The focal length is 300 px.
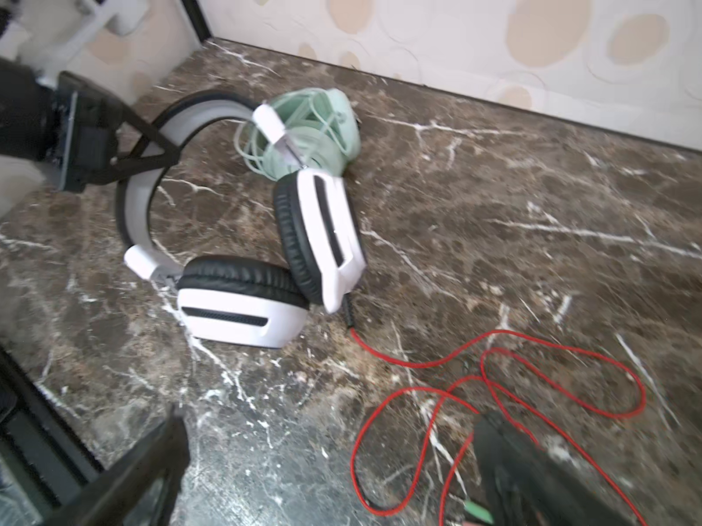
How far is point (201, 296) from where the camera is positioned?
18.5 cm

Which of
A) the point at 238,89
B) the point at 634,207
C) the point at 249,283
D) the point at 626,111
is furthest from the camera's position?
the point at 238,89

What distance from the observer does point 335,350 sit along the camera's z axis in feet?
1.161

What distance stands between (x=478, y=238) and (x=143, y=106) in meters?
0.722

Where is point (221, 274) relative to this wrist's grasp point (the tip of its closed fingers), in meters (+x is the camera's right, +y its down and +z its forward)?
(-0.078, -0.042, 0.094)

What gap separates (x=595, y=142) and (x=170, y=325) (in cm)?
66.1

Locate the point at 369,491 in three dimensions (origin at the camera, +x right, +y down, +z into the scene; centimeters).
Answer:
(1.7, 20.8, 29.2)

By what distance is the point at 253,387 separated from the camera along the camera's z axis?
341 mm

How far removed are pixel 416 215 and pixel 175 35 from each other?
76.7cm

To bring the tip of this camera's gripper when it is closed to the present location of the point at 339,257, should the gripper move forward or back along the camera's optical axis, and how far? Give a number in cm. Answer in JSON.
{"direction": "forward", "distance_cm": 11.5}

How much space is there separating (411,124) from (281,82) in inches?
11.78

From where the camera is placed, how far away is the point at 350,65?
0.638 metres

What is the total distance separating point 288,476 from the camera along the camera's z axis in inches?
11.87

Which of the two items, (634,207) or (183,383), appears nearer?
(183,383)

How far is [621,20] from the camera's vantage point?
406mm

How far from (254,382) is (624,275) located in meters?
0.452

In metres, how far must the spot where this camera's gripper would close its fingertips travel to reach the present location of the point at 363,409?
0.251

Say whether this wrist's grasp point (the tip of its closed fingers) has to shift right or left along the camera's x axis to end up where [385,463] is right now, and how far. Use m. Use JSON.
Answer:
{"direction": "right", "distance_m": 0.040}

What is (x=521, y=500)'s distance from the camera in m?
0.079

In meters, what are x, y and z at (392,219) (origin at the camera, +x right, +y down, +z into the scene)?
(0.058, -0.059, 0.431)

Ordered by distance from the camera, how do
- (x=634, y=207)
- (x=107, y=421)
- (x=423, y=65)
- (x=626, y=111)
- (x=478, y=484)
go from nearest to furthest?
(x=478, y=484) < (x=107, y=421) < (x=634, y=207) < (x=626, y=111) < (x=423, y=65)

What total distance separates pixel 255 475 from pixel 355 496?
0.104 meters

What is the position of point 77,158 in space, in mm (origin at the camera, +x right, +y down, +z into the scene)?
(-181, -64, 183)

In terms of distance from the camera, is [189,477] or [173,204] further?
[173,204]

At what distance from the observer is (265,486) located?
299 mm

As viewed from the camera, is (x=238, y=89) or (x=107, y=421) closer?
(x=107, y=421)

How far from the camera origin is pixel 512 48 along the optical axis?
1.589 ft
